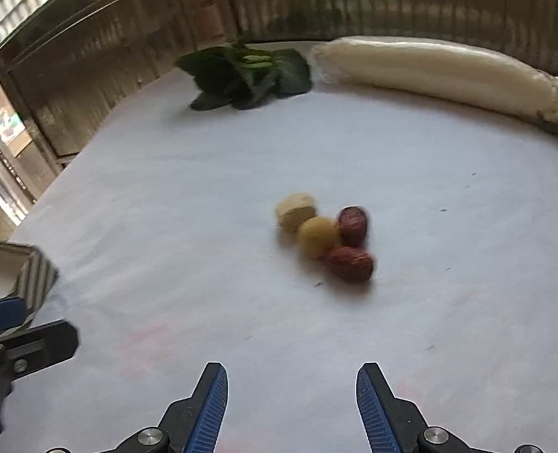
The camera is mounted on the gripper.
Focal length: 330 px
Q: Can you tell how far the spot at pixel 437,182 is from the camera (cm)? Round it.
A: 23 cm
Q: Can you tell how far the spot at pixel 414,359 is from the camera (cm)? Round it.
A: 15 cm
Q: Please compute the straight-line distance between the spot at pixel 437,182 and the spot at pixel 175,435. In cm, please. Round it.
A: 24 cm
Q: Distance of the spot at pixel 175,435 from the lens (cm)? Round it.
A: 7 cm
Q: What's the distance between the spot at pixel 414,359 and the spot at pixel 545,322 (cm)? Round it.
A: 9 cm
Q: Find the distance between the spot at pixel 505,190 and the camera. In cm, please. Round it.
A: 22 cm
